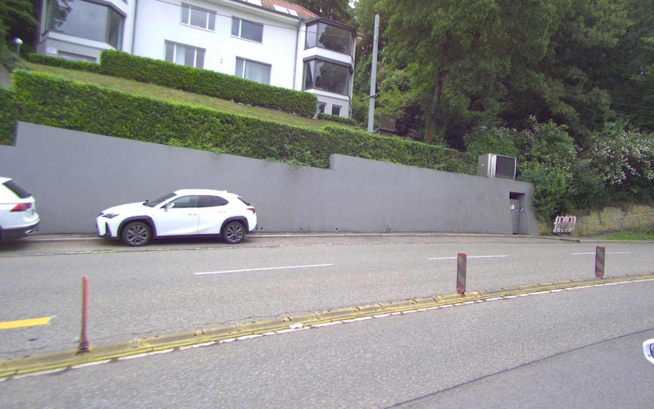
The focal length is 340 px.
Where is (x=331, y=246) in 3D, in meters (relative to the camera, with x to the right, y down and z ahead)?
(0.13, 1.24, 10.43)

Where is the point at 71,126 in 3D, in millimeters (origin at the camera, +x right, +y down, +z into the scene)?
(-8247, -2413, 11093)

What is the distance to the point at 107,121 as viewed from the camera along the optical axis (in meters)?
11.5

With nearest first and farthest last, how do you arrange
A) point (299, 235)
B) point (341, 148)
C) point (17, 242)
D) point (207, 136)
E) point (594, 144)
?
1. point (17, 242)
2. point (299, 235)
3. point (207, 136)
4. point (341, 148)
5. point (594, 144)

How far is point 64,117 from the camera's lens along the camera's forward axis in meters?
11.0

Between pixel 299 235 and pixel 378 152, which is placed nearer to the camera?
pixel 299 235

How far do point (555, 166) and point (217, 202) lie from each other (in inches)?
762

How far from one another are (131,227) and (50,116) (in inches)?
195

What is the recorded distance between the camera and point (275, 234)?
1252 cm

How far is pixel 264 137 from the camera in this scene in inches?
556

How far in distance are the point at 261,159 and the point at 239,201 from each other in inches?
126

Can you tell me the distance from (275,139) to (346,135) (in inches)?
139

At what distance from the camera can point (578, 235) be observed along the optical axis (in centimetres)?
1700

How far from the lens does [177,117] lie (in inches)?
497

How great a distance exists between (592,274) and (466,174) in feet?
36.5

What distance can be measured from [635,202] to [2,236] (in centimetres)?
2963

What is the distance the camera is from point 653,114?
2604cm

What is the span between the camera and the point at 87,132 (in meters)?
10.8

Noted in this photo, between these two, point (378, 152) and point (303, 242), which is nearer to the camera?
point (303, 242)

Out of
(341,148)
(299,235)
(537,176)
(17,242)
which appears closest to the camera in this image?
(17,242)

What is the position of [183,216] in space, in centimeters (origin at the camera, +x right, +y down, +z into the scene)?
(-409, 34, 978)

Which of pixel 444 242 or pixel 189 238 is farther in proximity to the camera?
pixel 444 242

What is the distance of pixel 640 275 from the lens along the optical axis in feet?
25.6
